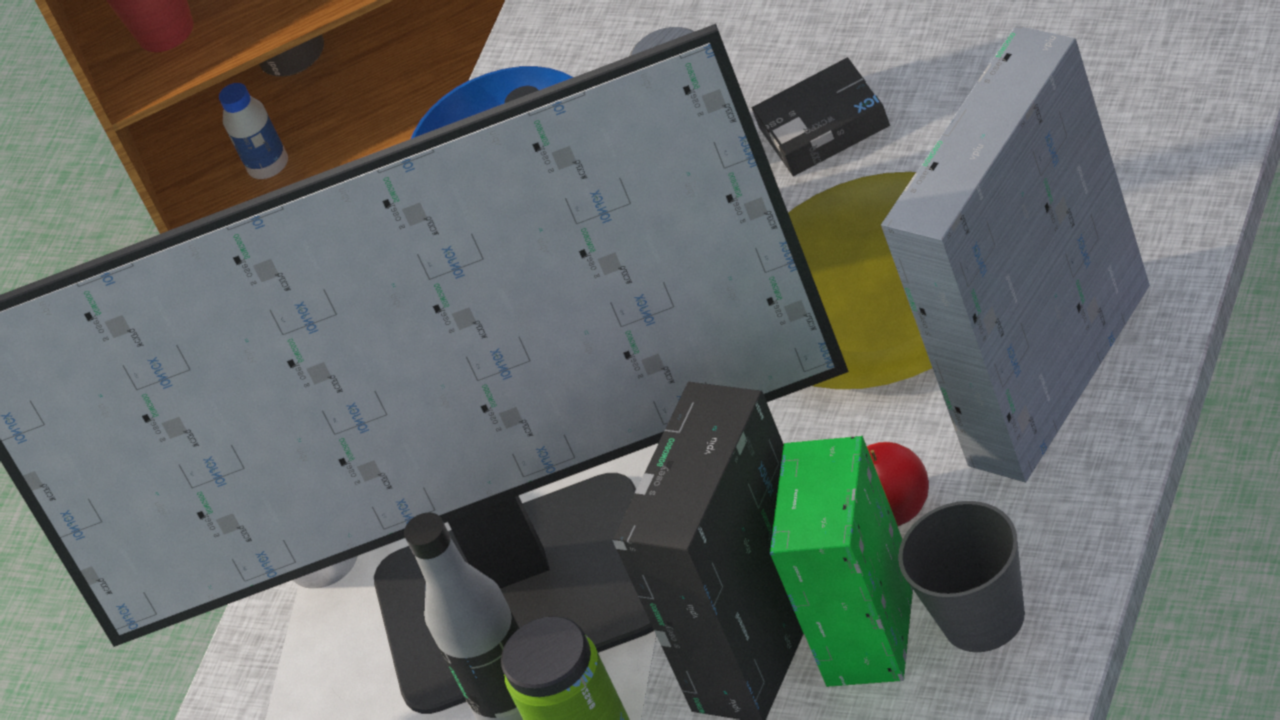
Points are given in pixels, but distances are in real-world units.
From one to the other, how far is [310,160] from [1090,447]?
55.12 inches

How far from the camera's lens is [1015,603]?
3.210m

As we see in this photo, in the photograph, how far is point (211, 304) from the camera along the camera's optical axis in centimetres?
311.2

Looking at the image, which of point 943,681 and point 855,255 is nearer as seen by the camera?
point 943,681

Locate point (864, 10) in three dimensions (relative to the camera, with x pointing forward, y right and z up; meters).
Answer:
(3.727, 0.192, 0.298)

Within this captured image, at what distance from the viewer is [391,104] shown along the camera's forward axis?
4.546 m

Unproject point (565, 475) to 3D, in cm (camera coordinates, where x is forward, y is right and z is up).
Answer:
(331.3, -5.6, -8.8)

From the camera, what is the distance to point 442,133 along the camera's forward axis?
3.052 metres

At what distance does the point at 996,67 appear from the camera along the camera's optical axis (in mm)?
3231

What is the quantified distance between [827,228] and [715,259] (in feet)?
1.240

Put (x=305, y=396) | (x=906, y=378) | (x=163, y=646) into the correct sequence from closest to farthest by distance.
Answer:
1. (x=305, y=396)
2. (x=906, y=378)
3. (x=163, y=646)

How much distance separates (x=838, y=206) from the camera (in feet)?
11.690

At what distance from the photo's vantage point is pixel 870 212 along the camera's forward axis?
3.554 m

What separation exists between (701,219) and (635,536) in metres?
0.236

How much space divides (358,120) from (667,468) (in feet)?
4.793

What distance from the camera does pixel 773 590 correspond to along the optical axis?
10.617ft

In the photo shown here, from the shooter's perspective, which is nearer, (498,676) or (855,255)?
(498,676)

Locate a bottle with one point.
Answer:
[464, 618]
